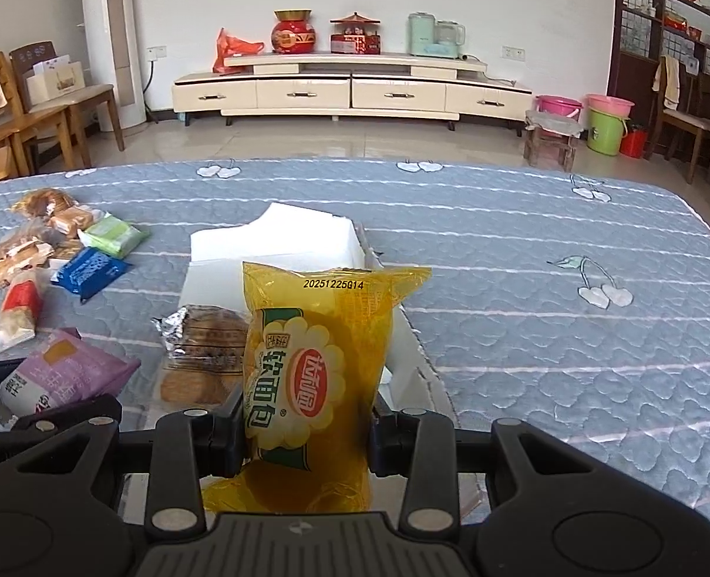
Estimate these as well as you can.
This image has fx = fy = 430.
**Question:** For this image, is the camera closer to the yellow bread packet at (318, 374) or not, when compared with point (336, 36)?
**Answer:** yes

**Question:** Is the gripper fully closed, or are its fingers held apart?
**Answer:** Held apart, around a packet

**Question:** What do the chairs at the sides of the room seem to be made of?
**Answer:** Wood

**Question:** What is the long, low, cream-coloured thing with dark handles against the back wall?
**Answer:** A TV cabinet with drawers

